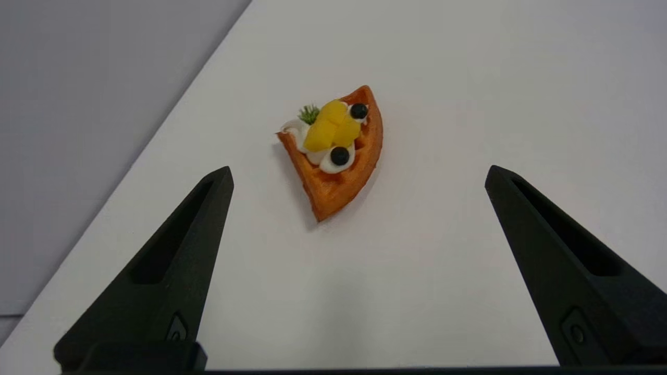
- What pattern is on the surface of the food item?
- A waffle grid
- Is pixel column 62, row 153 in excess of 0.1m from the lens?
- yes
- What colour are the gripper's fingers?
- Black
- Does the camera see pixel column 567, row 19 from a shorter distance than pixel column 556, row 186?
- no
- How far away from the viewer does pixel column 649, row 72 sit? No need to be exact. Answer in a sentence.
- The distance between the camera and pixel column 649, row 72 comes out to 0.27m.
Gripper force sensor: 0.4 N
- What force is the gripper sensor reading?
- The gripper force sensor reads 0.4 N.
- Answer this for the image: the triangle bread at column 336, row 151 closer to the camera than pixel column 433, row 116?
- yes
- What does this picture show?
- A wedge-shaped piece of waffle with toppings lies on a plain white surface between two dark gripper fingers.
